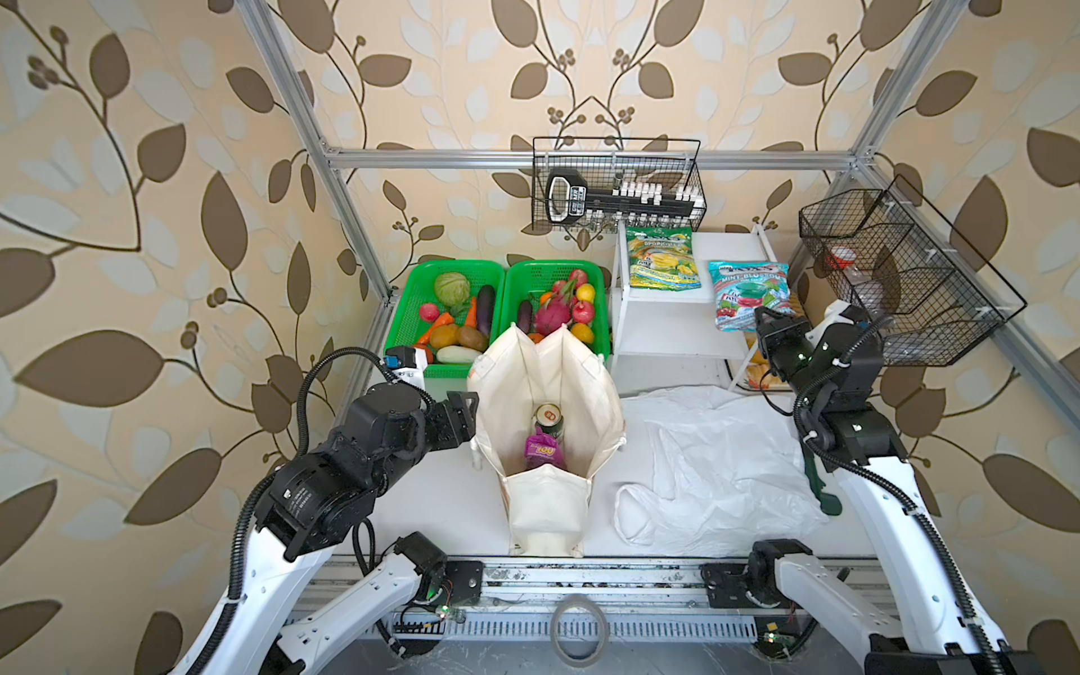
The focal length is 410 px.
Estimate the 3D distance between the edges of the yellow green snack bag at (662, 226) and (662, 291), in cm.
16.7
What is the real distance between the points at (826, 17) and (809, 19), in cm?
2.7
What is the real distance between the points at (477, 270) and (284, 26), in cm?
62.8
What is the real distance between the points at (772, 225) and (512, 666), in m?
1.122
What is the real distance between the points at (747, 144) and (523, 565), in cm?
99.5
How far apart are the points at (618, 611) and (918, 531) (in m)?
0.491
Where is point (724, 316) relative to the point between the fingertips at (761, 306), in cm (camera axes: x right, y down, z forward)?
-5.9, 1.7, 0.6
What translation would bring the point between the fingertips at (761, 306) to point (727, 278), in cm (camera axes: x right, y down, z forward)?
-3.8, -5.5, 4.7
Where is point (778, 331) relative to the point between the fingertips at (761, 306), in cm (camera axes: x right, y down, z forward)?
-2.3, 4.2, -9.7
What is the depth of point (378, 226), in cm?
109.0
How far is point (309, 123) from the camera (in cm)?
86.7
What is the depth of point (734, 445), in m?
0.917
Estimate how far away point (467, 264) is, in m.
1.182
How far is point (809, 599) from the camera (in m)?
0.567
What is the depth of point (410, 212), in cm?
106.3
